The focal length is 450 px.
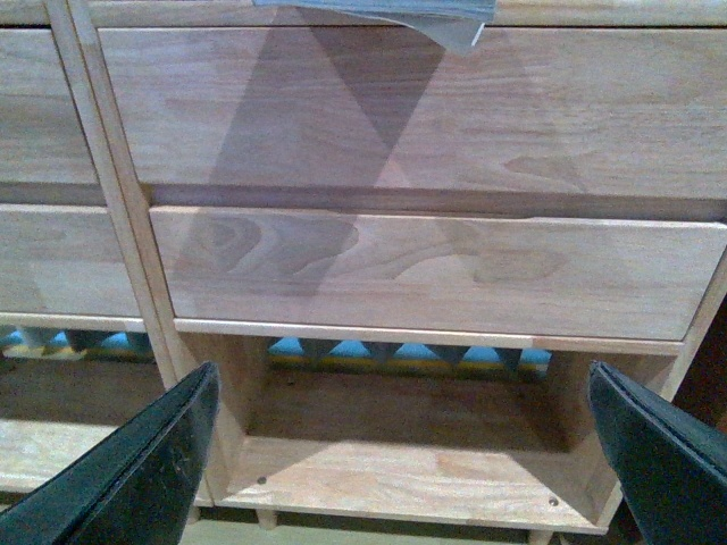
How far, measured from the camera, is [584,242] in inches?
17.06

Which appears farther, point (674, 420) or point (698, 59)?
point (698, 59)

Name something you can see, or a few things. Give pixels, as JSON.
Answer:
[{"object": "paperback", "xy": [437, 15]}]

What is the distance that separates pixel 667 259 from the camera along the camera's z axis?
43.7cm

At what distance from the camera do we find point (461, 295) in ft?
1.570

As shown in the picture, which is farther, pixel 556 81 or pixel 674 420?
pixel 556 81

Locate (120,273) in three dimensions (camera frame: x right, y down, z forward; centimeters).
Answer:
(-26.8, -0.5, 49.8)

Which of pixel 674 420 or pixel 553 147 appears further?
pixel 553 147

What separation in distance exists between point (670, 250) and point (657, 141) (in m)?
0.117

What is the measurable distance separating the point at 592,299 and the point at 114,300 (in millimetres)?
529

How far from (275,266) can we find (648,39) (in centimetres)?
37.4

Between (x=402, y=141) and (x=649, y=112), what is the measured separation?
0.653 feet

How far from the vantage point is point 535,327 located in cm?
49.4

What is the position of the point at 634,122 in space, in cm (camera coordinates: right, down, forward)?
(22.1, -12.7, 36.5)

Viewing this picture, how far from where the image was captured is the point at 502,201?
0.420m

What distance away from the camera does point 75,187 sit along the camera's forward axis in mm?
449

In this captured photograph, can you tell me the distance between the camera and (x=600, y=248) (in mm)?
435

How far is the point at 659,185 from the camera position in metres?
0.395
